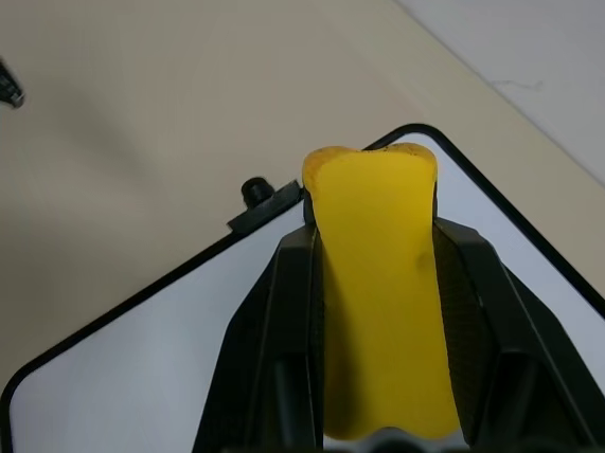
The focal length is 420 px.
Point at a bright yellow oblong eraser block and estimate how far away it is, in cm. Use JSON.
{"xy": [380, 285], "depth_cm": 9.3}
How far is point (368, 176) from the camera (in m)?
0.10
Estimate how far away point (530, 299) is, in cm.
6.9
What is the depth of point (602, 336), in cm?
11.3
